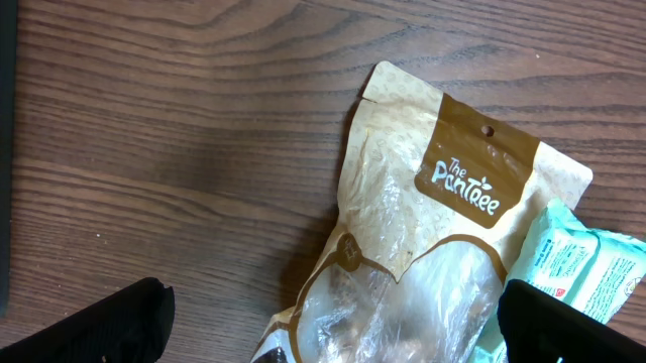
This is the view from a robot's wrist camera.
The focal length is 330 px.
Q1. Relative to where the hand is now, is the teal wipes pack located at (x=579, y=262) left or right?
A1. right

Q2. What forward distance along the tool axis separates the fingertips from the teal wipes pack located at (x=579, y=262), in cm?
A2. 7.1

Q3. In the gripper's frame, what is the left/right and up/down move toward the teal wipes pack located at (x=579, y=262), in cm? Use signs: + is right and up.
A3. 14.2, -4.7

